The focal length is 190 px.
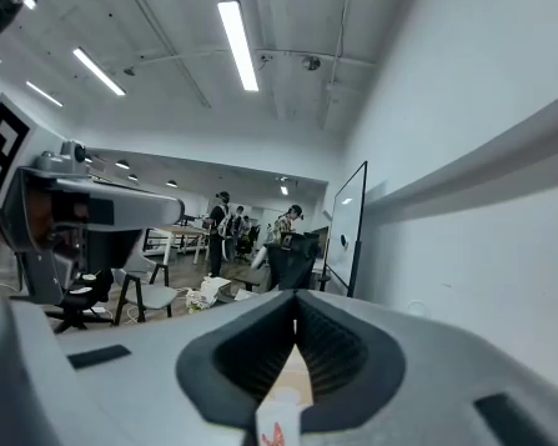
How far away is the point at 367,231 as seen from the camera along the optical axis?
6.168 ft

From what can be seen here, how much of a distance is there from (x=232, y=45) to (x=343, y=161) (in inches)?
91.02

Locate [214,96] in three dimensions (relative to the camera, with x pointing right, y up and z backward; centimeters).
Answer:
(-137.2, 252.2, -324.3)

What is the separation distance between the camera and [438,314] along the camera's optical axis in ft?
2.251

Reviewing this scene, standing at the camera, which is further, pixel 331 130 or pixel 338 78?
pixel 331 130

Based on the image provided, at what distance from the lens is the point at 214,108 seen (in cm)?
356.1

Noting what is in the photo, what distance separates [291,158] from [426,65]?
275.2 centimetres

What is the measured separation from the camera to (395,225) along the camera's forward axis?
128.6cm

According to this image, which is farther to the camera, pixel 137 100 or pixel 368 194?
pixel 137 100

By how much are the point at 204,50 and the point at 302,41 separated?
158.6 cm

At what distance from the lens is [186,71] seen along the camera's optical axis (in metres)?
2.476

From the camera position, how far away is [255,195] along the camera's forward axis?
5.199 meters

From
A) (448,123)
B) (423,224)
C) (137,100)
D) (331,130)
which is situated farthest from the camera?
(137,100)

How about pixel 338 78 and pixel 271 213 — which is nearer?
pixel 338 78

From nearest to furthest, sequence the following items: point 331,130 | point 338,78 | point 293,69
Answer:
point 338,78
point 293,69
point 331,130

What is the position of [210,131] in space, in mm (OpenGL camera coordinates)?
(-1461, 1863, -3543)

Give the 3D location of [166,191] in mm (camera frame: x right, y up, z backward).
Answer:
(-3589, 918, -5512)

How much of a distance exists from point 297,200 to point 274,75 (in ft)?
10.939

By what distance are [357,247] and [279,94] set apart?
2659mm

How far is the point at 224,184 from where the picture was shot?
5.249 m

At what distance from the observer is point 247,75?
1.899m

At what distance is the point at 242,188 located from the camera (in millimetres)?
5218

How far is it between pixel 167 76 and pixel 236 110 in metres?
1.604
